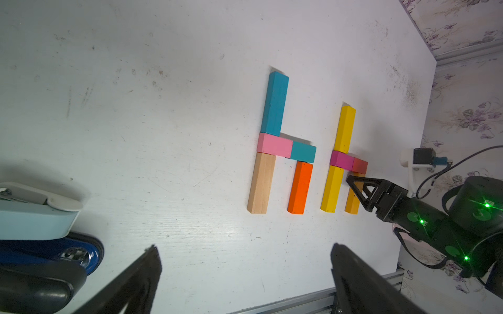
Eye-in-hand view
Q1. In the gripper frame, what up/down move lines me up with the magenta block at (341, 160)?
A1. Move 88 millimetres down.

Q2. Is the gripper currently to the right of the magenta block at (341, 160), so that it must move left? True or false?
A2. false

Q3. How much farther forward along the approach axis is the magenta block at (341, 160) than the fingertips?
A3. Something like 261 millimetres.

